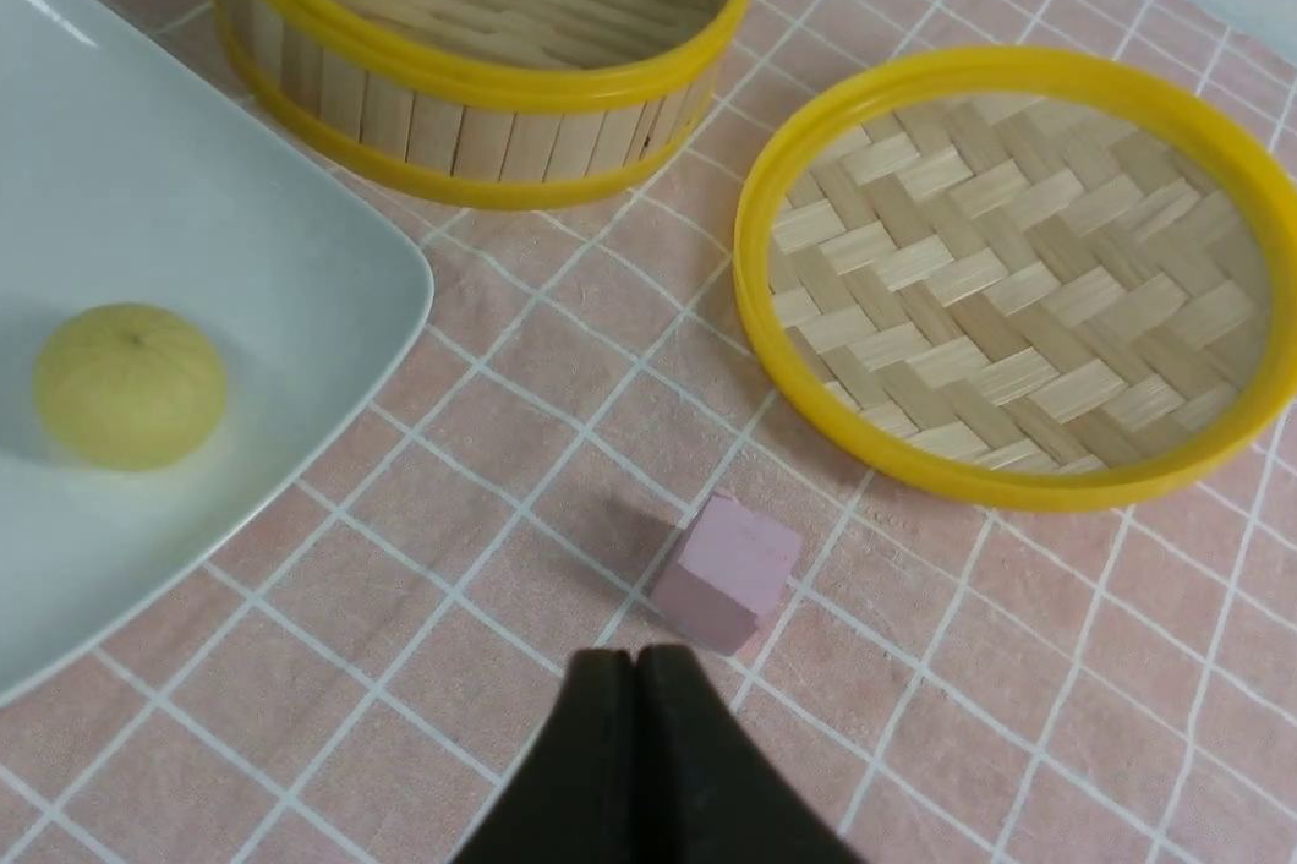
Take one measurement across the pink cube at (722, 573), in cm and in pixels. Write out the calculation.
True span ≈ 3.9 cm
Opposite edges: (672, 543), (775, 606)
Span in pixels = sqrt((775 - 672)^2 + (606 - 543)^2) = 121 px
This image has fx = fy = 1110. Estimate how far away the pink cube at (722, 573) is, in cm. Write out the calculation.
Depth = focal length * true span / span in pixels = 1110 * 3.9 / 121 = 35.8 cm
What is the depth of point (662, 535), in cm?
39.9
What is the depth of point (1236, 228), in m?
0.458
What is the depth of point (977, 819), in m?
0.369
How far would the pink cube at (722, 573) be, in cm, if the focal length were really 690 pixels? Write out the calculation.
Depth = focal length * true span / span in pixels = 690 * 3.9 / 121 = 22.2 cm
